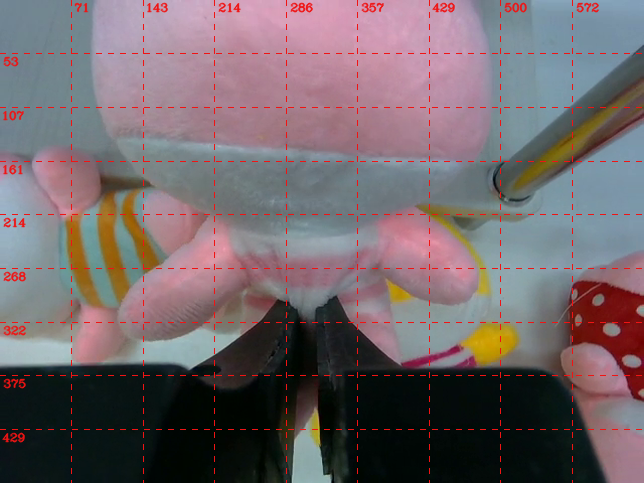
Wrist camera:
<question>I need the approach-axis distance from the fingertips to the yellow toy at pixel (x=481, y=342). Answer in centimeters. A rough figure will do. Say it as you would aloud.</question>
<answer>Three centimetres</answer>
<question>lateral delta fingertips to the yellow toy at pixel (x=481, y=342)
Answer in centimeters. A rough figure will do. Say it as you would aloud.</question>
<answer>Ten centimetres right</answer>
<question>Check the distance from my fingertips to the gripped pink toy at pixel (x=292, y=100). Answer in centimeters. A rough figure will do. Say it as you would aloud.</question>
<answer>Eight centimetres</answer>
